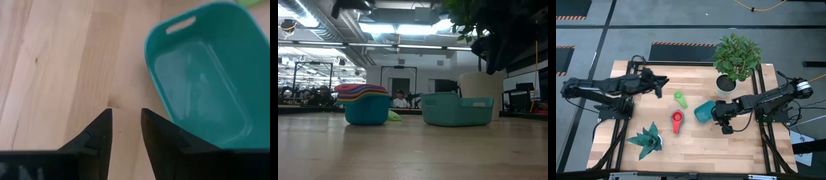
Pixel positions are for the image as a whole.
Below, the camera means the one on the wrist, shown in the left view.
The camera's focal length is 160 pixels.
Query: Is the basket at (199, 75) left or right of the robot hand?
Result: Right.
Query: how far do the fingers have to go forward to get to the basket at (199, 75)
(in inches)
Result: 3.8 inches.
